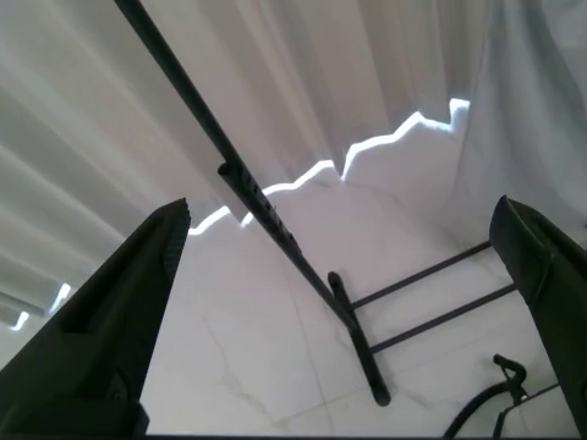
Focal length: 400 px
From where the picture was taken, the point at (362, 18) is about 44.1 inches away.
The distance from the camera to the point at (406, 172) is 53.8 inches.
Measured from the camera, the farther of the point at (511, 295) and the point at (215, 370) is the point at (215, 370).
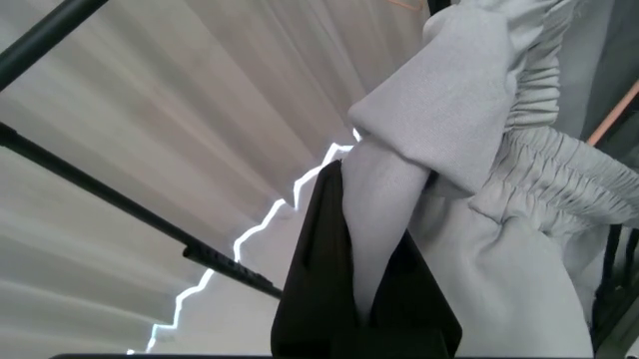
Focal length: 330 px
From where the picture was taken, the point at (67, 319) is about 48.5 inches away.
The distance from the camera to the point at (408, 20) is 57.1 inches.
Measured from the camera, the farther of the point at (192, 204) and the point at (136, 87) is the point at (192, 204).
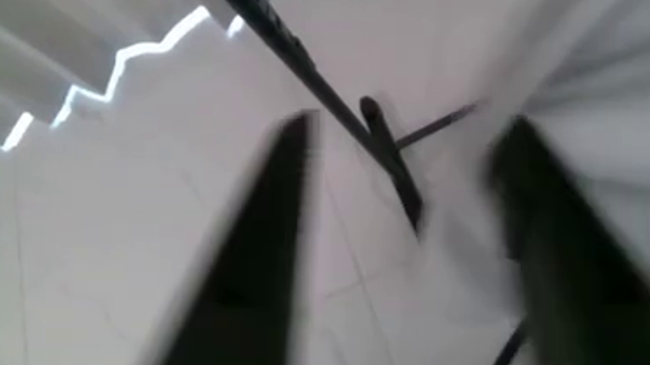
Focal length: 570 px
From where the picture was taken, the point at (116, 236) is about 53.0 inches away.
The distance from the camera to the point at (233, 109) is 52.6 inches.
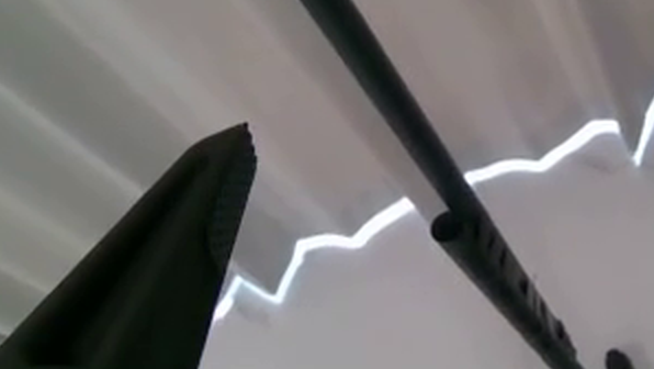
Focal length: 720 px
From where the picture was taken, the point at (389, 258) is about 56.6 inches away.
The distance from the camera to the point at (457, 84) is 49.0 inches.
